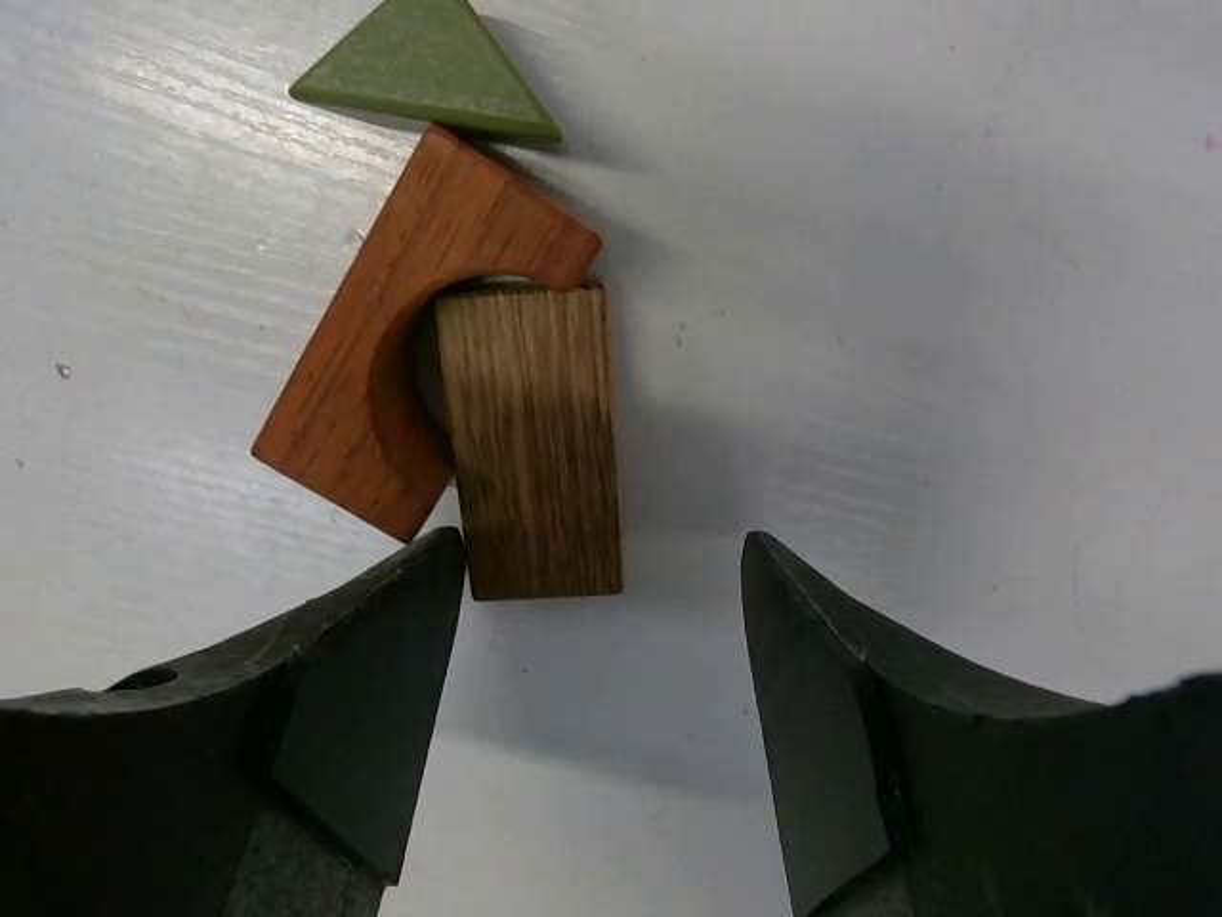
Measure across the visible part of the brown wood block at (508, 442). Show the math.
Actual span ≈ 2.9 cm
Edge pixels: (452, 446), (612, 435)
Span in the image = √((612 − 452)² + (446 − 435)²) = 160 px
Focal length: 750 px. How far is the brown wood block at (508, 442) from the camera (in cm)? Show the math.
Depth = focal length × actual span ÷ span in the image = 750 × 2.9 ÷ 160 = 13.6 cm
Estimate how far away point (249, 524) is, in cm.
15.5
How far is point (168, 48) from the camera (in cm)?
12.7
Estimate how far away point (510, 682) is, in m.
0.169
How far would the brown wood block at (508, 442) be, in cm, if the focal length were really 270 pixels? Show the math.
Depth = focal length × actual span ÷ span in the image = 270 × 2.9 ÷ 160 = 4.9 cm
